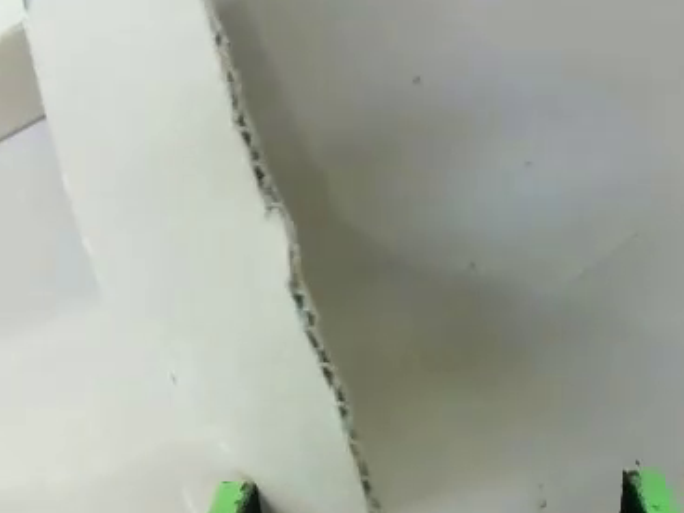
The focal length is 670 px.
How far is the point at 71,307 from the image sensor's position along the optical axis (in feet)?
1.027

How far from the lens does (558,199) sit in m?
0.290

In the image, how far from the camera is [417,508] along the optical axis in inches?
12.02

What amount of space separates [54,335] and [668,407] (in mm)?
302

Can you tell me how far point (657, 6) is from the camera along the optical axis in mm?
280

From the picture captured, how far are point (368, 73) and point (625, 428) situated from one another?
20.4cm

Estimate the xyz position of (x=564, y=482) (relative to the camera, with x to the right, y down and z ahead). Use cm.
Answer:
(10.5, 10.8, 29.8)

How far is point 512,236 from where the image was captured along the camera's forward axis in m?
0.293

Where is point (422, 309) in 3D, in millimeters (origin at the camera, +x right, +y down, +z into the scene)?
(36, 24, 299)

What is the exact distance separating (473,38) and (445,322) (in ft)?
0.425

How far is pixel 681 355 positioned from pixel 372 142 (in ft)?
0.577

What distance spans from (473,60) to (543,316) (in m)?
0.120

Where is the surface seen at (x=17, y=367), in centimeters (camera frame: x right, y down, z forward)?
(-16.9, 5.4, 31.8)

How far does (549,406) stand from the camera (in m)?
0.296

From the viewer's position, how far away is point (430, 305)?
299mm

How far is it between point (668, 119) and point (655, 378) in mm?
122

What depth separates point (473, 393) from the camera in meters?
0.299

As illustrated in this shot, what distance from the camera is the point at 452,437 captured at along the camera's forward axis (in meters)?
0.302
